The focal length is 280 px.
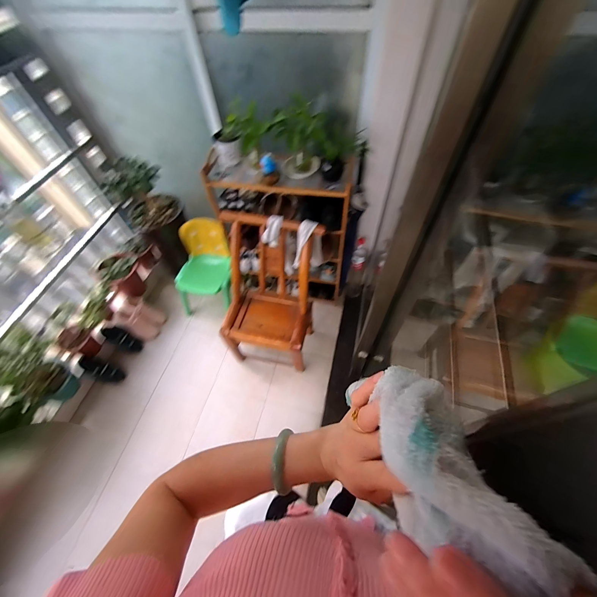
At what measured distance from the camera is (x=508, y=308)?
1128 mm

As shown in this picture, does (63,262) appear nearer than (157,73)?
No

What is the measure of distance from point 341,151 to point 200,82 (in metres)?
0.675

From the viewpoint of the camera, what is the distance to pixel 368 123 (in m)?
1.035

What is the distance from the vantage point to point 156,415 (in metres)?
1.427

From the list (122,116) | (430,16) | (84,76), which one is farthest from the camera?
(122,116)

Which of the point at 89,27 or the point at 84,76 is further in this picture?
the point at 84,76

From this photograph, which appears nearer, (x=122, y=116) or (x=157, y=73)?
(x=157, y=73)

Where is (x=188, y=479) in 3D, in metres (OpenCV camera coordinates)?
(-0.127, 0.210, 0.325)

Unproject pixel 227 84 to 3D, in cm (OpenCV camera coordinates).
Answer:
(-28.3, -85.1, 111.7)

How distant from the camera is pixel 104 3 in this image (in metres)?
1.028

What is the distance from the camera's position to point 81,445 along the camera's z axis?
133.0 centimetres

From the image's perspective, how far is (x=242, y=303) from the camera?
136.2 centimetres

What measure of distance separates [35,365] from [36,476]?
0.510m

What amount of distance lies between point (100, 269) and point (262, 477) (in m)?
1.609

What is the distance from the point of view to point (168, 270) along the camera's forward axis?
5.820 feet

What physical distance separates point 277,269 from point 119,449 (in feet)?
3.752

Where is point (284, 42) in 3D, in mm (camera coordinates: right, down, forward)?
(-49, -876, 961)

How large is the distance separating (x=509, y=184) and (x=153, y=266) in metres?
1.858

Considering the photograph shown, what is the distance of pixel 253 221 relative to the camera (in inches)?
46.64

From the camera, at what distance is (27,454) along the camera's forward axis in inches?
48.18

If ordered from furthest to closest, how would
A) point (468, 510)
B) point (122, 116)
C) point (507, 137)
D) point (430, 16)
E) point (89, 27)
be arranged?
point (122, 116) > point (89, 27) > point (507, 137) > point (430, 16) > point (468, 510)

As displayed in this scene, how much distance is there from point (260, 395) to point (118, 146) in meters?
1.504
